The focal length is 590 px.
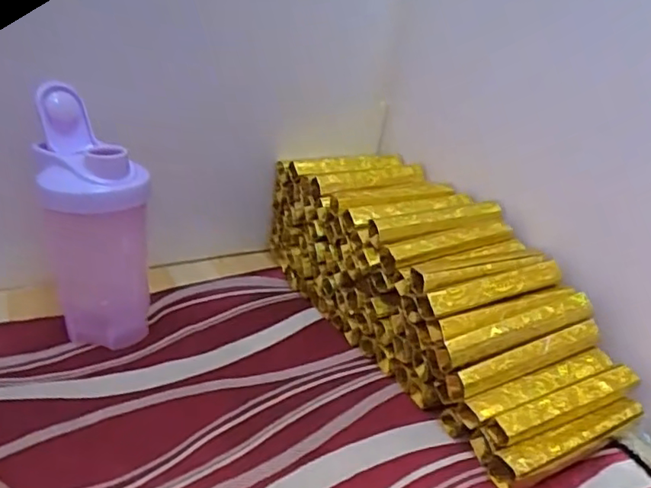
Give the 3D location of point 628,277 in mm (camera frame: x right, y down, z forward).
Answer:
(353, 39, 685)

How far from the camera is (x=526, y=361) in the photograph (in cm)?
43.9

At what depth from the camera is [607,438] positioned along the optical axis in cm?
42.0

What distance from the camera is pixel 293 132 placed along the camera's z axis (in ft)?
2.632

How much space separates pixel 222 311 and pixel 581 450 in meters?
0.342

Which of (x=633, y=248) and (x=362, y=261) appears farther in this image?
(x=633, y=248)

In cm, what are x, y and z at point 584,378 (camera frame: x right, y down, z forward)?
(19.3, 10.0, 43.8)

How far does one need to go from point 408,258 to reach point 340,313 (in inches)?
4.19

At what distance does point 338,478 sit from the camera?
0.398 m

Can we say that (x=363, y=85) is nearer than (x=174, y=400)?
No

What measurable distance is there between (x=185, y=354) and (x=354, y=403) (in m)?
0.155

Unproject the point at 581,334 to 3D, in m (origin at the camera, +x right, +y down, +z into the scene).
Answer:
(0.201, 0.071, 0.462)

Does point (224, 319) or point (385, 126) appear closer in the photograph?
point (224, 319)

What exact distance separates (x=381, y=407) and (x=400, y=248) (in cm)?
12.8

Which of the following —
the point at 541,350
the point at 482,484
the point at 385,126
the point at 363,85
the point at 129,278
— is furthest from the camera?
the point at 385,126

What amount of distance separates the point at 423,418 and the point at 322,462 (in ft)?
0.309

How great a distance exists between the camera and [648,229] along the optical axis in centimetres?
63.2

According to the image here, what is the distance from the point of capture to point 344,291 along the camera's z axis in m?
0.555

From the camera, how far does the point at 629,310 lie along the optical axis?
2.350 feet

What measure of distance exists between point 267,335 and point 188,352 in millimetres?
73

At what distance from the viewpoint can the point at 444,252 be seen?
0.501 m

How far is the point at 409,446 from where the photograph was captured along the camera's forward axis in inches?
16.86

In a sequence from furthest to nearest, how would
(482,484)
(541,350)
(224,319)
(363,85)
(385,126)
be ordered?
(385,126)
(363,85)
(224,319)
(541,350)
(482,484)
